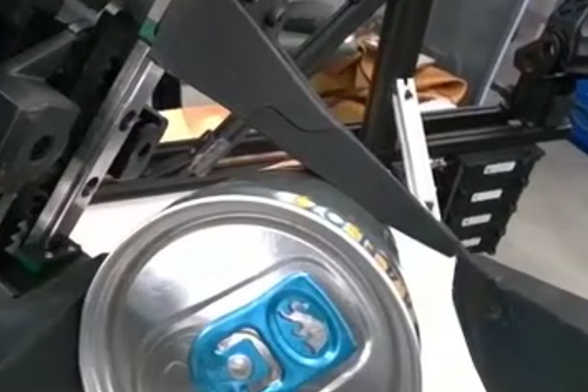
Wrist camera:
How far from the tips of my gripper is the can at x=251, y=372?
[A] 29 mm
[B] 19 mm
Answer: [A]
